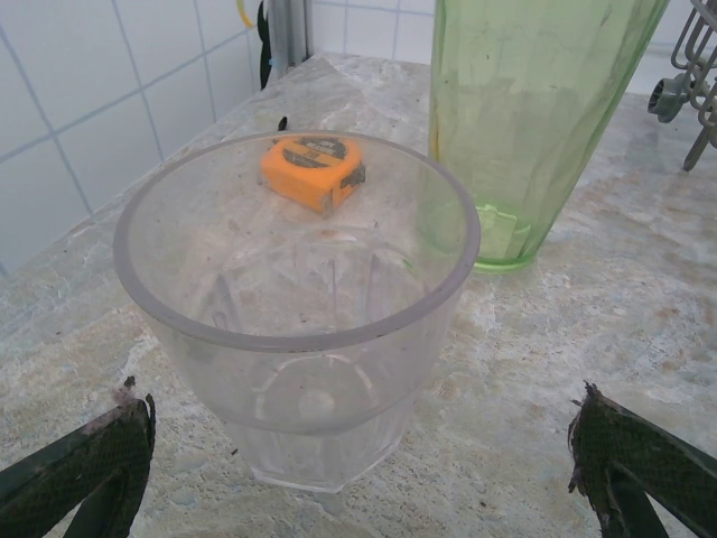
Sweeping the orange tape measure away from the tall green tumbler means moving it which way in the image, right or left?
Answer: left
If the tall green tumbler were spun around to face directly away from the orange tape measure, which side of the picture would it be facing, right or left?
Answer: right
